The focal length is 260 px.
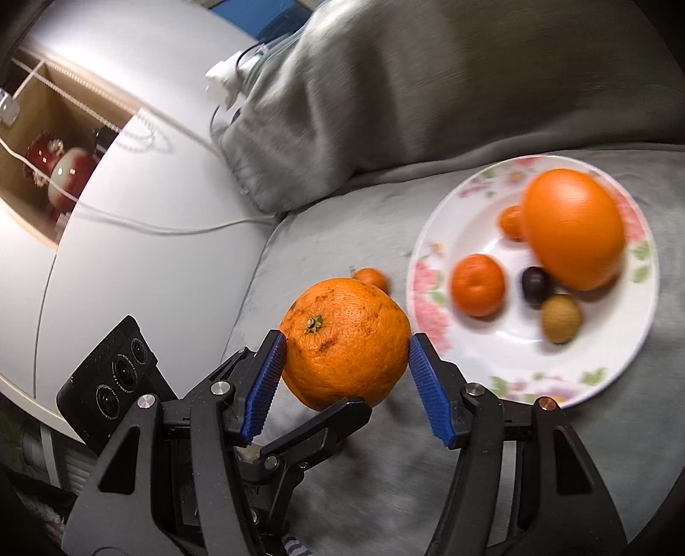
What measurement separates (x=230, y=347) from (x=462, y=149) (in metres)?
0.462

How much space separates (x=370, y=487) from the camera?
0.145m

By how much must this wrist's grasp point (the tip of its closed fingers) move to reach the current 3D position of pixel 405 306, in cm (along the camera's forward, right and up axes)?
(8.1, 4.9, 0.7)

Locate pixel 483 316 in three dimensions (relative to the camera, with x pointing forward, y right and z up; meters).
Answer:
(0.152, 0.089, -0.030)

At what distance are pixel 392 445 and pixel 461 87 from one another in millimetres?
270

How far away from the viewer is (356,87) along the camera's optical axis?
194 mm

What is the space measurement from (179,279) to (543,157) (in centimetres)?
51.8

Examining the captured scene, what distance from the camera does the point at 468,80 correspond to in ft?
0.465

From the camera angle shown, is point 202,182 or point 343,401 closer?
point 343,401

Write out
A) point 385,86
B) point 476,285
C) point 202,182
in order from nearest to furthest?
point 476,285, point 385,86, point 202,182

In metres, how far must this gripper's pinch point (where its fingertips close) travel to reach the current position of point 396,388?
0.082

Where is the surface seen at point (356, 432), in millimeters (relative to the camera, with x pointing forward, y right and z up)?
(181, 10, -129)

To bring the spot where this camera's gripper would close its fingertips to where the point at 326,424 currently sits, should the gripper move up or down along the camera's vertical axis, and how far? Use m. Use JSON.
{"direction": "down", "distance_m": 0.025}

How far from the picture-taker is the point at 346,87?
0.194m

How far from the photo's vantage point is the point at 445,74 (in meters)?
0.145

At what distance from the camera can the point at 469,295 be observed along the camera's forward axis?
137mm

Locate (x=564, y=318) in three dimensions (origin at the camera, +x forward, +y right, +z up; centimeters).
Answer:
(9.6, 11.1, -2.4)

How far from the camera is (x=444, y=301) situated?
170 millimetres

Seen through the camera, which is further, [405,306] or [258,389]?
[405,306]

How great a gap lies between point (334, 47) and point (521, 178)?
0.178m

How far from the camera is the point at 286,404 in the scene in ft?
0.842

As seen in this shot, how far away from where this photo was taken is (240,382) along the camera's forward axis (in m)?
0.075

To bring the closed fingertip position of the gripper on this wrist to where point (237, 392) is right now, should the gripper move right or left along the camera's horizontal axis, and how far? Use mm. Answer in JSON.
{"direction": "left", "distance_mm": 34}

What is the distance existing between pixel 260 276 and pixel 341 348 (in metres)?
0.385

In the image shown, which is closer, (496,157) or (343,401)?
(343,401)

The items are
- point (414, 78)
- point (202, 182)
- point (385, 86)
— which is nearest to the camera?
point (414, 78)

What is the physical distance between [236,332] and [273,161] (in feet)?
0.983
